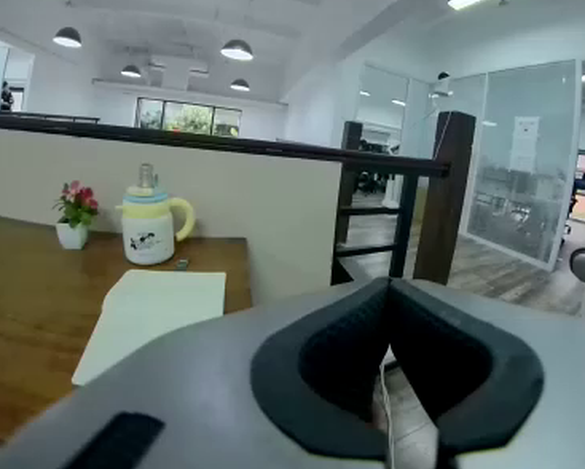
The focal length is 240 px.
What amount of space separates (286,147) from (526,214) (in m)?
3.000

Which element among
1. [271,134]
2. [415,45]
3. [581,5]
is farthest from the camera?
[271,134]

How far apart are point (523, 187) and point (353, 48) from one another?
271.4 centimetres

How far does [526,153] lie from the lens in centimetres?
179.2

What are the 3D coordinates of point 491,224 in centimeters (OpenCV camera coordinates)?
(258.1, 2.0, 248.6)

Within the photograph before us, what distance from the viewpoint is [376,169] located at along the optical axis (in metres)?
0.837

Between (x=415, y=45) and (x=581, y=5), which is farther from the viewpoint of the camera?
(x=415, y=45)

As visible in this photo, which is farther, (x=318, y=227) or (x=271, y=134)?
(x=271, y=134)

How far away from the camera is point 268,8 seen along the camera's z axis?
3.182m

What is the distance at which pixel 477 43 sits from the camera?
1976 mm

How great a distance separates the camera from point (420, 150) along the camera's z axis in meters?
3.544

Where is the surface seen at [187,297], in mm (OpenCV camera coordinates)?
(-196, 119, 476)

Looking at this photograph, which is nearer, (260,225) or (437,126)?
(260,225)

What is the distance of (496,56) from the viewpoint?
1772mm

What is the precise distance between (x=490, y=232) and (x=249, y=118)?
199.64 inches

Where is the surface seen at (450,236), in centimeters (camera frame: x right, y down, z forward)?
(78.6, 5.3, 106.4)

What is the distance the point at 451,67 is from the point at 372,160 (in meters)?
3.615

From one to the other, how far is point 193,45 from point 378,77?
444.3 cm

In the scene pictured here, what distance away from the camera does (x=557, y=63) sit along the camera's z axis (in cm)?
106.3

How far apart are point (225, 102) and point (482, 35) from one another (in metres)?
5.286

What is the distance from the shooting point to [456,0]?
1.452 meters

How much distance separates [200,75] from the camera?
15.882ft

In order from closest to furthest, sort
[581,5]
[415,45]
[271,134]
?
[581,5] → [415,45] → [271,134]
